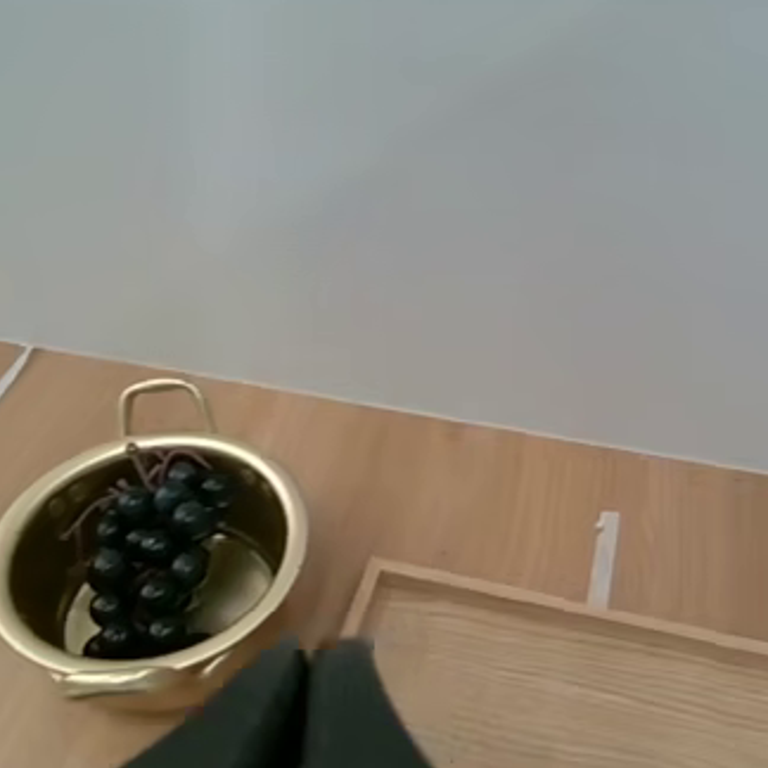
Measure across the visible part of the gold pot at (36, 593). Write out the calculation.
Physical span ≈ 16.2 cm
Opposite edges: (44, 669), (260, 453)
Apparent span = sqrt((260 - 44)^2 + (669 - 453)^2) = 305 px
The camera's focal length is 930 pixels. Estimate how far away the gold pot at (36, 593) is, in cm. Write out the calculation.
Distance from the camera = focal length * physical span / apparent span = 930 * 16.2 / 305 = 49.4 cm
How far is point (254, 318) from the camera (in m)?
0.633
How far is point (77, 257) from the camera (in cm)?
63.6
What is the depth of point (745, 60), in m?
0.433
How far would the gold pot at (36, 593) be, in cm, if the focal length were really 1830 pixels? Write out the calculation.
Distance from the camera = focal length * physical span / apparent span = 1830 * 16.2 / 305 = 97.2 cm
